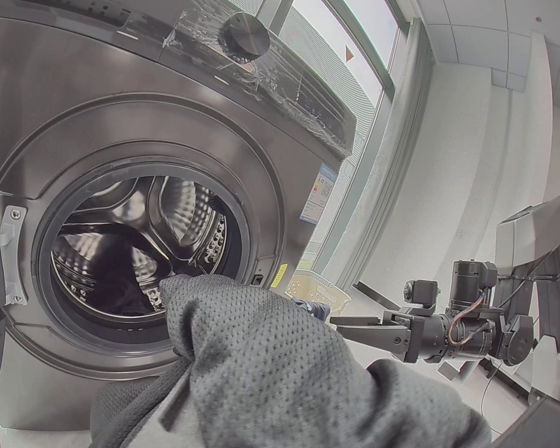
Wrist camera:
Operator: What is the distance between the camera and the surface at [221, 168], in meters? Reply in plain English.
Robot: It's 0.286 m away.
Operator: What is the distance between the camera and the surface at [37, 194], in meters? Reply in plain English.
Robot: It's 0.143 m away.
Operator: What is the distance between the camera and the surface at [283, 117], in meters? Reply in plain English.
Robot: It's 0.308 m away.
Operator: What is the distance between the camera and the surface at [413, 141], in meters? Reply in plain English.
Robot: It's 2.205 m away.
